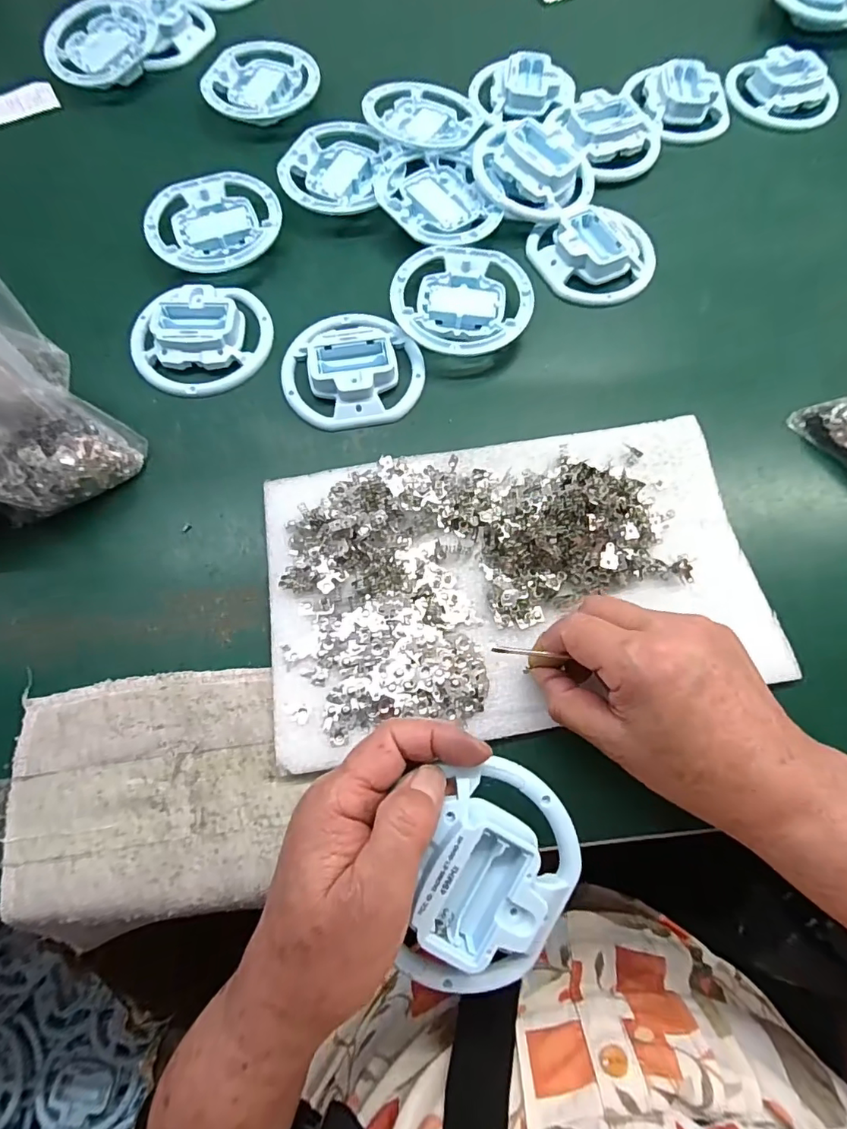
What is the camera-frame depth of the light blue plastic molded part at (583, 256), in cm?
40.7
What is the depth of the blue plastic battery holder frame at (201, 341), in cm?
37.4
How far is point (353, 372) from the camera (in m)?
0.360
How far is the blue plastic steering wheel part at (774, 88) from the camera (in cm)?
47.7
